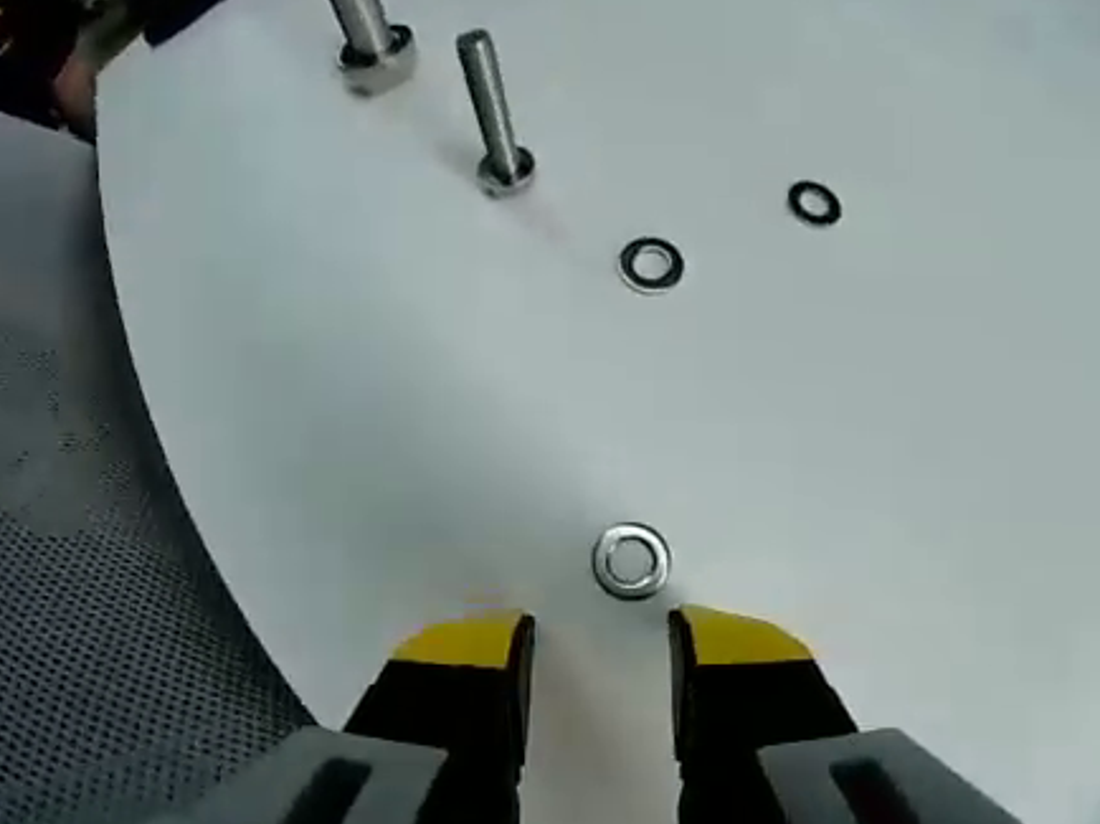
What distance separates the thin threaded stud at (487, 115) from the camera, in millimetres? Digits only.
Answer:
141
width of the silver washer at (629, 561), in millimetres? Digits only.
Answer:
20
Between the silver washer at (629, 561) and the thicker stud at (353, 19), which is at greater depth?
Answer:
thicker stud
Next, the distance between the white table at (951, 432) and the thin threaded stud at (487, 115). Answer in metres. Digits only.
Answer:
0.168
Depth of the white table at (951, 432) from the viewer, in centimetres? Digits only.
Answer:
13.4
